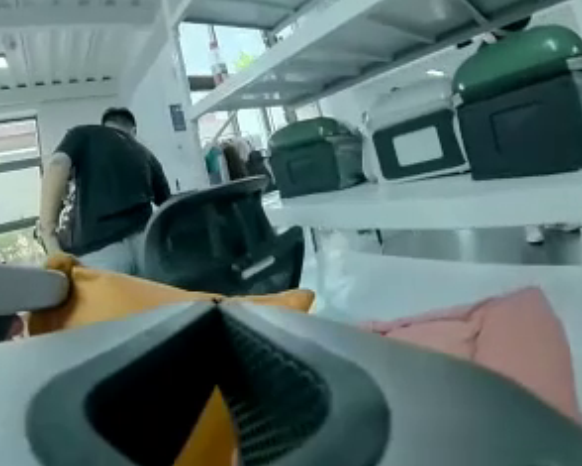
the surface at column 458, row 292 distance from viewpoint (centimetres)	90.4
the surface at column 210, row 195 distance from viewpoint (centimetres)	50.9
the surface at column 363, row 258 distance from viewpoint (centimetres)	133.6
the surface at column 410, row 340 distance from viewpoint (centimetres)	51.3
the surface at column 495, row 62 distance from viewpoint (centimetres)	45.9
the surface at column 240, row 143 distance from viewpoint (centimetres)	436.7
